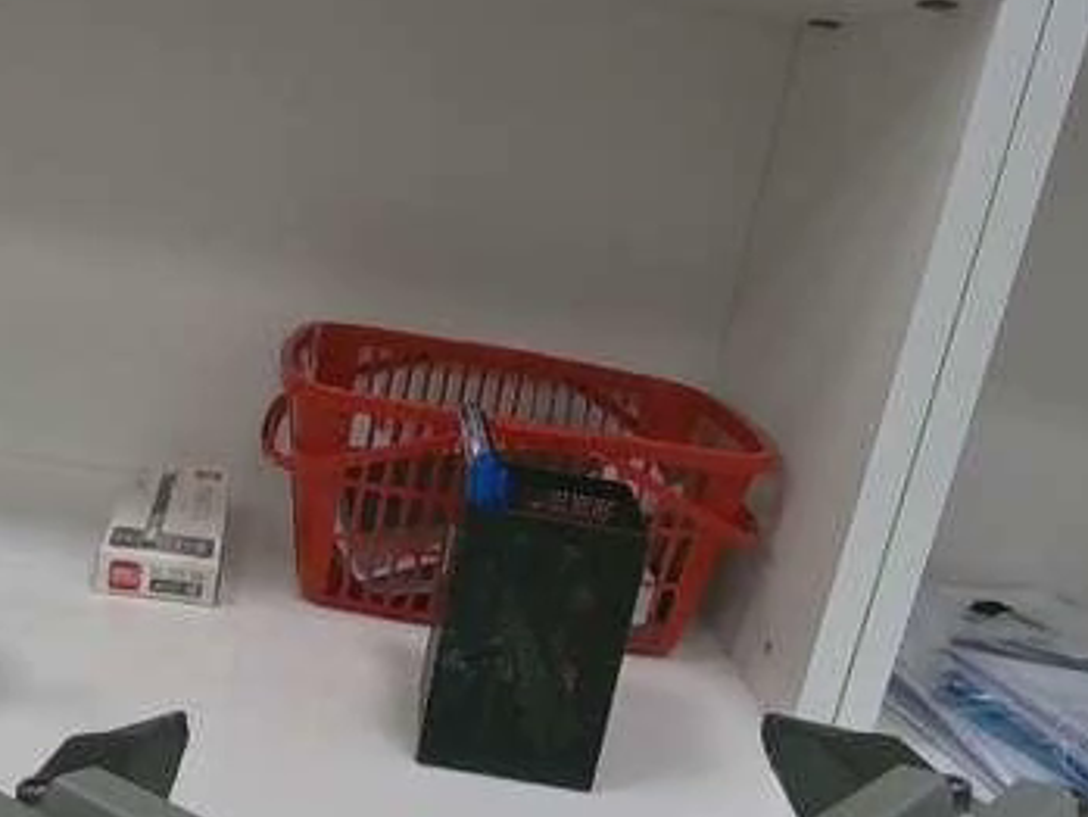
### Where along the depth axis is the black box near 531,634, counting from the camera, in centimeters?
45.1 cm.

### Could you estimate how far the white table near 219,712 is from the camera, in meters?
Depth: 0.477 m.

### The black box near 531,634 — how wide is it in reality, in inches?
2.7 in, roughly.

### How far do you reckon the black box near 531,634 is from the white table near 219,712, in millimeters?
I'd say 127 mm.

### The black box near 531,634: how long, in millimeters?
Estimated 124 mm.

